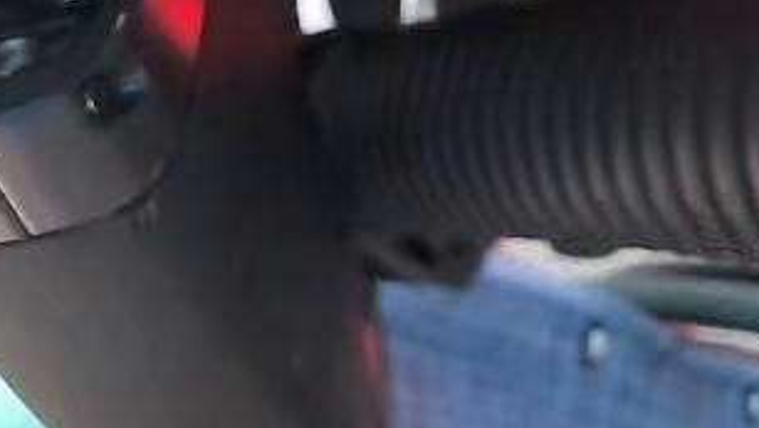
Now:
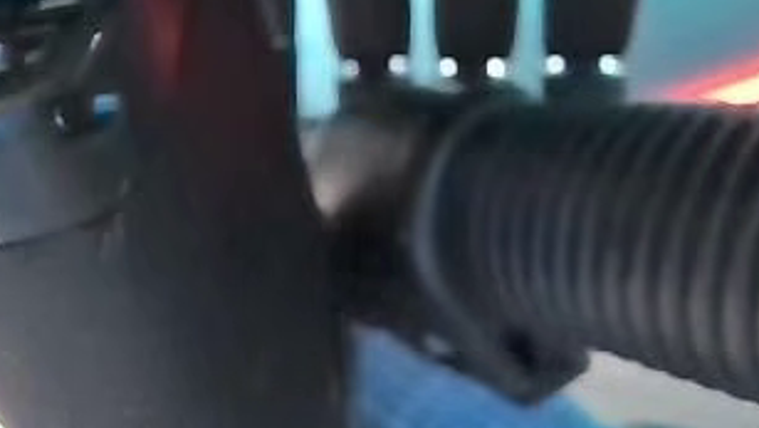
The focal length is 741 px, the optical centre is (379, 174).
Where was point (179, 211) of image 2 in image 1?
on the gripper
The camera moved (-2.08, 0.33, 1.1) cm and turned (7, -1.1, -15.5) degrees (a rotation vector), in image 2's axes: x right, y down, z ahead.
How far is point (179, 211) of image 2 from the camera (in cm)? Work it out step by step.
In image 1: it moves with the camera, so can't triangulate
Depth: about 6.3 cm
